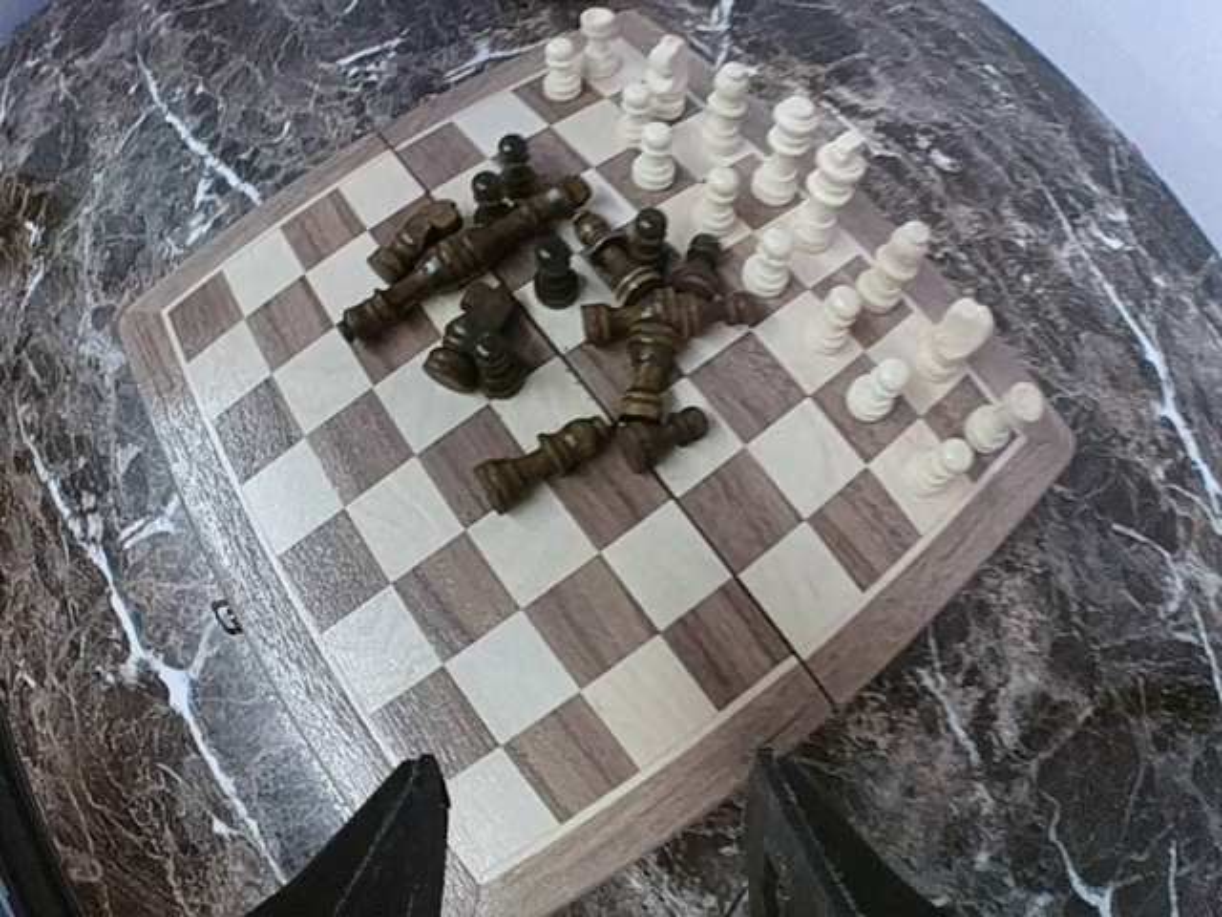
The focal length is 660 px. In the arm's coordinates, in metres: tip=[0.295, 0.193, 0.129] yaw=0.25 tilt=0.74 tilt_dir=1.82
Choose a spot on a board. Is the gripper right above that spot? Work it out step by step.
Board: at (592, 650)
Going straight down, the gripper lands at: (595, 728)
Offset right in the image ≈ -0.001 m
Offset up in the image ≈ 0.024 m
Image right, in the arm's axes = (cos(yaw), sin(yaw)) = (cos(0.25), sin(0.25)) = (0.969, 0.247)
Image up, in the arm's axes = (-sin(yaw), cos(yaw)) = (-0.247, 0.969)
Move = offset right * image right + offset up * image up = -0.001 * (0.969, 0.247) + 0.024 * (-0.247, 0.969) = (-0.007, 0.023) m
Target = tip + move = (0.295, 0.193) + (-0.007, 0.023) = (0.288, 0.216) m
Length of the move = sqrt((-0.007)^2 + 0.023^2) = 0.024 m
Lined up (within 0.02 m)? 0.024 >= 0.02, so no
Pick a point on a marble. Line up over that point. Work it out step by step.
Marble: at (1028, 763)
Going straight down, the gripper lands at: (595, 728)
Offset right in the image ≈ 0.167 m
Offset up in the image ≈ -0.032 m
Image right, in the arm's axes = (cos(yaw), sin(yaw)) = (cos(0.25), sin(0.25)) = (0.969, 0.247)
Image up, in the arm's axes = (-sin(yaw), cos(yaw)) = (-0.247, 0.969)
Move = offset right * image right + offset up * image up = 0.167 * (0.969, 0.247) + (-0.032) * (-0.247, 0.969) = (0.170, 0.010) m
Target = tip + move = (0.295, 0.193) + (0.170, 0.010) = (0.465, 0.203) m
Length of the move = sqrt(0.170^2 + 0.010^2) = 0.170 m
Lined up before moving (within 0.02 m)? 0.170 >= 0.02, so no
